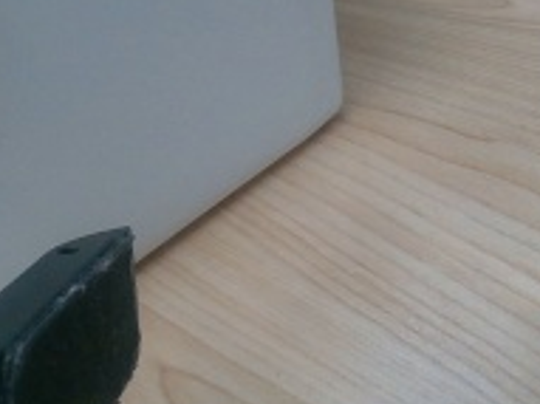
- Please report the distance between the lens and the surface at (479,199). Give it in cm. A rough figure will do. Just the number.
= 18
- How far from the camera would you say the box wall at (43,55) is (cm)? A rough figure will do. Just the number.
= 14
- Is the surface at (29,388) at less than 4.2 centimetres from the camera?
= no
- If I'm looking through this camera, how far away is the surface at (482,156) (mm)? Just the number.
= 200
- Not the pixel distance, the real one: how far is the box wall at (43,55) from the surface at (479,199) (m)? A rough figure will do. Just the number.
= 0.13
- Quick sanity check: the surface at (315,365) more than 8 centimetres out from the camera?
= yes
